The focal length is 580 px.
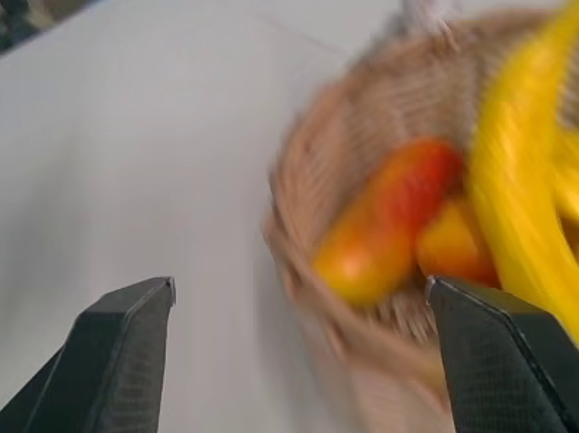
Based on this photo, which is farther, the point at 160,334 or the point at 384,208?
the point at 384,208

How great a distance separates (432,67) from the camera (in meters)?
0.293

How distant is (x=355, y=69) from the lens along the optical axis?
0.271 metres

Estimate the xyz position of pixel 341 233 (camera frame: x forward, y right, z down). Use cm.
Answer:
(26.2, 2.3, 0.8)

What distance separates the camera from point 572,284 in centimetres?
21.4

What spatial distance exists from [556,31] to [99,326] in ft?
0.767

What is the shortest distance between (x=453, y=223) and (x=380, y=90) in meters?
0.076

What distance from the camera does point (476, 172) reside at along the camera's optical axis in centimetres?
24.0

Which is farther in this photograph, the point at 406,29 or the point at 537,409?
the point at 406,29

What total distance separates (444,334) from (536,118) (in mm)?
168

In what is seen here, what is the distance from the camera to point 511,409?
70 mm

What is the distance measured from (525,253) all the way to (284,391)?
0.127 m

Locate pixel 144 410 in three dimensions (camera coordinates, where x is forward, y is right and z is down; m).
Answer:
(0.078, -0.020, 0.027)

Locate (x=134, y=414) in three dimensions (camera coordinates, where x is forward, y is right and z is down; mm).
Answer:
(73, -20, 26)

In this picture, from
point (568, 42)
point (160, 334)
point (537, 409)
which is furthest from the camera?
point (568, 42)

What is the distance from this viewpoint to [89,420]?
0.059m

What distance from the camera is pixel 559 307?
209 millimetres

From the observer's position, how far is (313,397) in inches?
10.54

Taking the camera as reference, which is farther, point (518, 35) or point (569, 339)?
point (518, 35)

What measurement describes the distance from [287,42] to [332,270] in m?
0.276

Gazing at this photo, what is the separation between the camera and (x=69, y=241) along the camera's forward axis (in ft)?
1.247

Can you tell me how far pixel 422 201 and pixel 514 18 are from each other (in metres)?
0.098

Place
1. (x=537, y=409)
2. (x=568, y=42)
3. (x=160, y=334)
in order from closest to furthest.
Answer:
(x=537, y=409) → (x=160, y=334) → (x=568, y=42)
